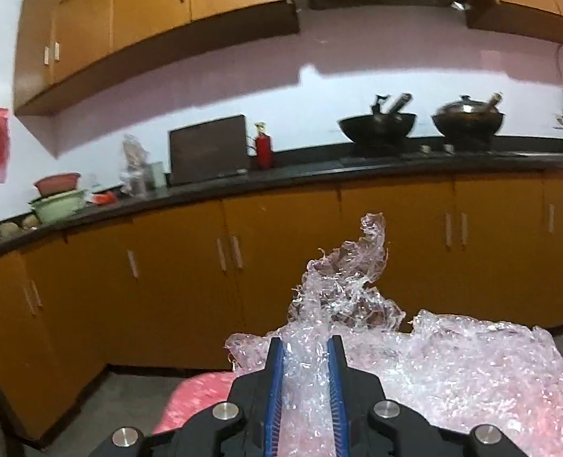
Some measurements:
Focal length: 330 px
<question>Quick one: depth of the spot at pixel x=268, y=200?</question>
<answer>105.1 centimetres</answer>
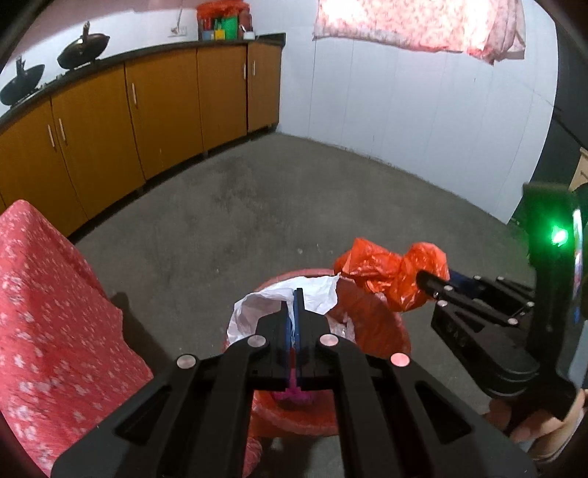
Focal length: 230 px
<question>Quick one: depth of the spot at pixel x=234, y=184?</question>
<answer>109.4 centimetres</answer>
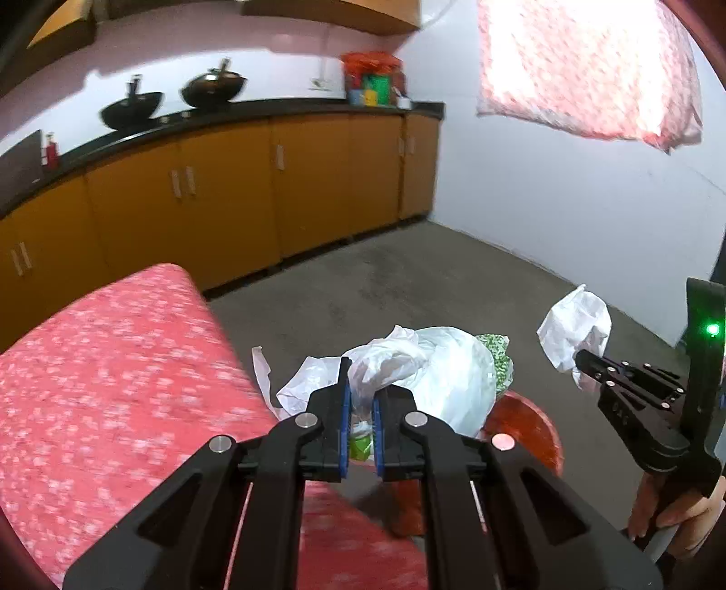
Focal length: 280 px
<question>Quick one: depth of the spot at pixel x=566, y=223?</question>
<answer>120.1 centimetres</answer>
